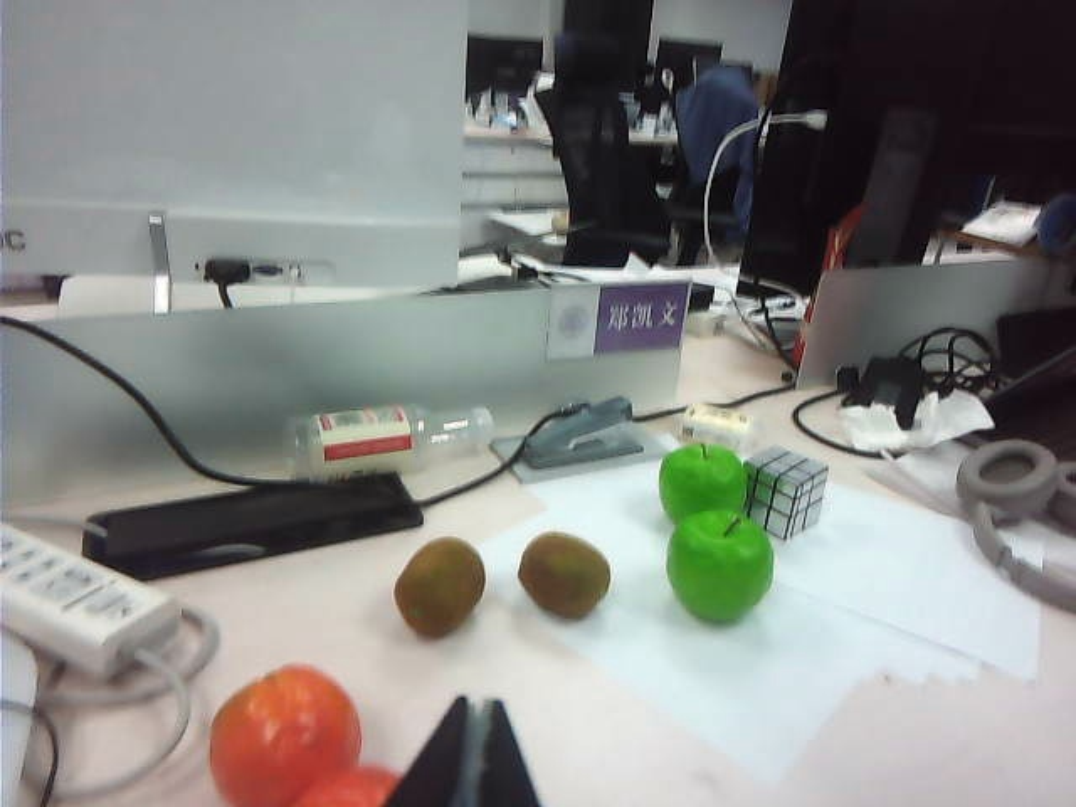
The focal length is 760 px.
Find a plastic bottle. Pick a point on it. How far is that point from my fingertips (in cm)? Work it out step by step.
Where the fingertips would meet: at (477, 711), depth ≈ 9.5 cm
Plastic bottle: at (375, 437), depth ≈ 71.8 cm
Ahead = object depth - fingertip depth = 71.8 - 9.5 = 62.3 cm
Right of the fingertips ≈ -15.7 cm
Down from the fingertips ≈ -0.7 cm
Total distance = √(ahead² + right² + down²) = √(62.3² + (-15.7)² + (-0.7)²) = 64.3 cm
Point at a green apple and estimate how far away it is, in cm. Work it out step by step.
Pixel: (718, 562)
Edge pixels: (719, 511), (719, 621)
Size in pixels = 621 - 511 = 110 px
Real size ≈ 8.2 cm
Distance from the camera = focal length × real size / size in pixels = 760 × 8.2 / 110 = 56.7 cm
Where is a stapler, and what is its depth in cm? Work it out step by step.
Pixel: (596, 432)
Edge pixels: (576, 414), (584, 460)
Size in pixels = √((584 - 576)² + (460 - 414)²) = 47 px
Real size ≈ 5.0 cm
Distance from the camera = focal length × real size / size in pixels = 760 × 5.0 / 47 = 80.9 cm
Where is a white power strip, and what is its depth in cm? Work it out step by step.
Pixel: (76, 609)
Edge pixels: (55, 654), (94, 563)
Size in pixels = √((94 - 55)² + (654 - 563)²) = 99 px
Real size ≈ 6.7 cm
Distance from the camera = focal length × real size / size in pixels = 760 × 6.7 / 99 = 51.4 cm
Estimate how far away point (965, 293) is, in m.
1.13
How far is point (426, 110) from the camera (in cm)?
81.2
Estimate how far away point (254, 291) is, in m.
0.83
